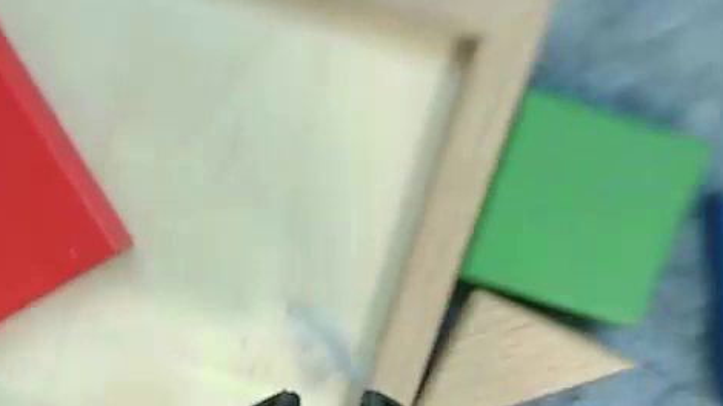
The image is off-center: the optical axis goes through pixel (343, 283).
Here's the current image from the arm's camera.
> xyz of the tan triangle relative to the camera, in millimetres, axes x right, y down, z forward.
(31, 14, 132)
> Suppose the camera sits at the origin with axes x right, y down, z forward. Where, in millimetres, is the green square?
(43, -17, 120)
